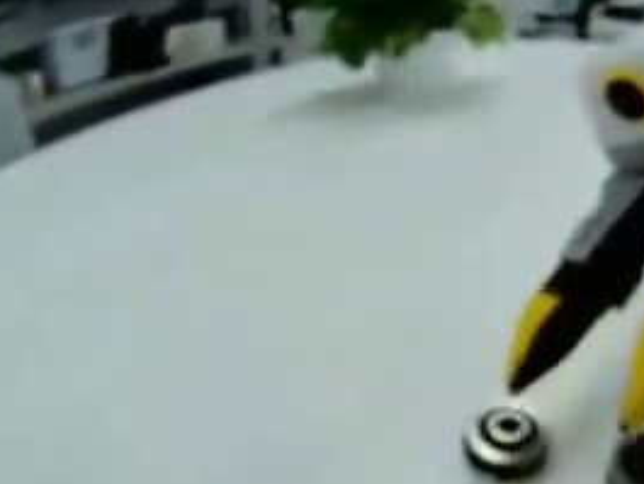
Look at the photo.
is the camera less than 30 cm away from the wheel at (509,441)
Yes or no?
yes

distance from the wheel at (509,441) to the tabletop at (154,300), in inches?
The distance is about 11.8 in.

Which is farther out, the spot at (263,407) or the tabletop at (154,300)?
Farther: the tabletop at (154,300)

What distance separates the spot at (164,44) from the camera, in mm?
Looks like 2247 mm.

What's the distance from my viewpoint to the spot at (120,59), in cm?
Its depth is about 216.8 cm.

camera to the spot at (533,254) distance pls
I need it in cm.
Looks like 39.6 cm.

